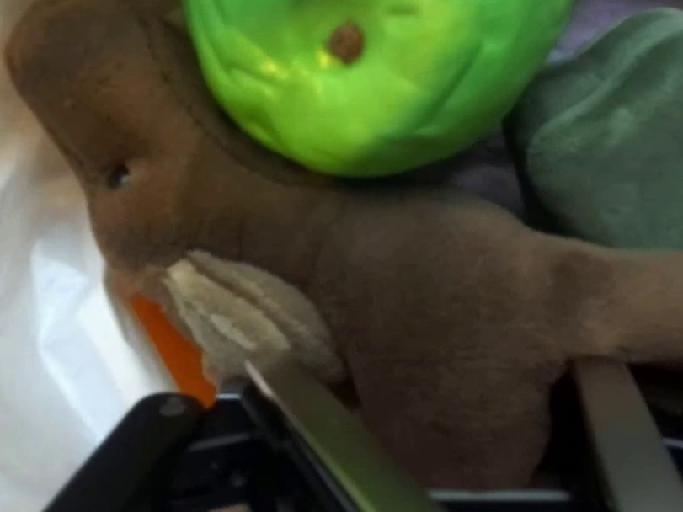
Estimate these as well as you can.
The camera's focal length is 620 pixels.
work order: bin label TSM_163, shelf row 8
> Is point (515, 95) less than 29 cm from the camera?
yes
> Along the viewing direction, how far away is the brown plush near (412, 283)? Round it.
approximately 12 cm
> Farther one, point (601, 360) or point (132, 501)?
point (601, 360)
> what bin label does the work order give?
TSM_163
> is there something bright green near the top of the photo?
yes, there is
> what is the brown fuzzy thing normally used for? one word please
play
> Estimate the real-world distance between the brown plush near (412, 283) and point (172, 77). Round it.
approximately 6 cm
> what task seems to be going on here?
a gripper picking up soft toys
